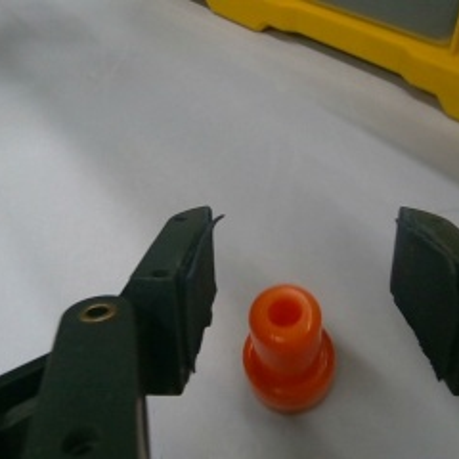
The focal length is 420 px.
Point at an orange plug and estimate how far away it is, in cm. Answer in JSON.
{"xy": [289, 362], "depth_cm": 10.3}
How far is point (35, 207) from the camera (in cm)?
17.7
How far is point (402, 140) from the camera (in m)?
0.197
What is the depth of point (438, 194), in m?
0.174
